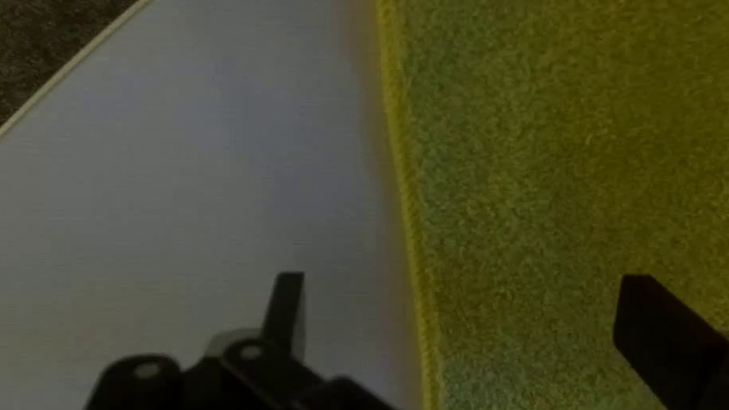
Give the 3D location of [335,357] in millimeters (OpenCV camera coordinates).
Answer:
(-10, 50, 191)

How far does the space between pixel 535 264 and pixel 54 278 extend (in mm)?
153

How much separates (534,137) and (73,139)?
13.8 centimetres

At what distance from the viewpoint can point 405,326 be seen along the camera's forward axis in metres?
0.188

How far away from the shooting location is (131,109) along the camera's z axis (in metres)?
0.172

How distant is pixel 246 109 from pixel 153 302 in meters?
0.070

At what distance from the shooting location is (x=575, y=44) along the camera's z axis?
0.167 meters

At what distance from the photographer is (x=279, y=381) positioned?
104 mm

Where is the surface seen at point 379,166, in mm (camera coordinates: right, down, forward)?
(4, -12, 176)

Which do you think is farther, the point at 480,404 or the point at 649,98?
the point at 480,404

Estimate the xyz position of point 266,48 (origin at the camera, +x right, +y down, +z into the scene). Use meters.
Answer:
(-0.028, -0.045, 0.168)

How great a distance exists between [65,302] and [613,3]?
189 mm

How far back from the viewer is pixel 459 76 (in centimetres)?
16.9

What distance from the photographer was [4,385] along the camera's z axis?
19.4 centimetres

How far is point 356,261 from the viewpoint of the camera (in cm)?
18.3

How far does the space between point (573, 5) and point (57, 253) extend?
0.565 feet

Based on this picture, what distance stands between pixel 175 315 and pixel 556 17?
147 millimetres

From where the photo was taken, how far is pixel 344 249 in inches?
7.18

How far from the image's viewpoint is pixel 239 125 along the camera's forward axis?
0.173 m

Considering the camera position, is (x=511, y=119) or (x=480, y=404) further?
(x=480, y=404)
